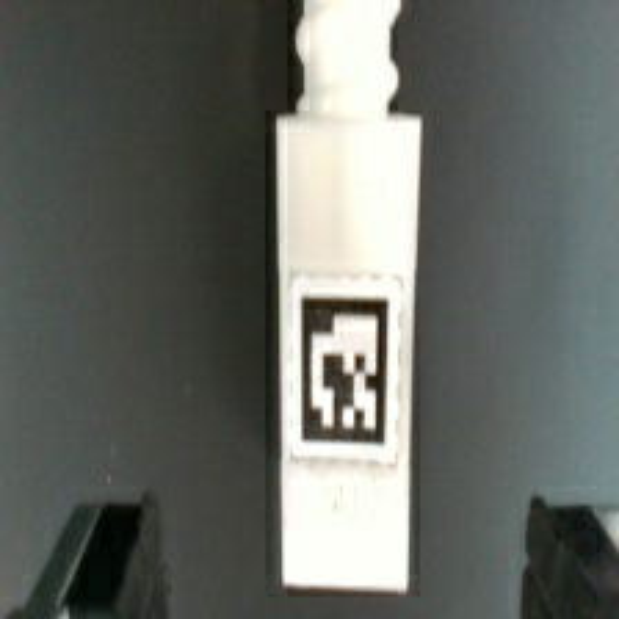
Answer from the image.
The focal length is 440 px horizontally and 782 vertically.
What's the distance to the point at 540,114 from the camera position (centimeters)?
About 12.1 cm.
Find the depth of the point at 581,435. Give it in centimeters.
About 13.3 cm.
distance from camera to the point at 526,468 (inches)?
About 5.3 in.
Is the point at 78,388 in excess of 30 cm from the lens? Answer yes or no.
No.
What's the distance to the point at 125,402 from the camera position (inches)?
About 5.5 in.
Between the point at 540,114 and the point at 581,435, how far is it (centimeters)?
About 5.6 cm.
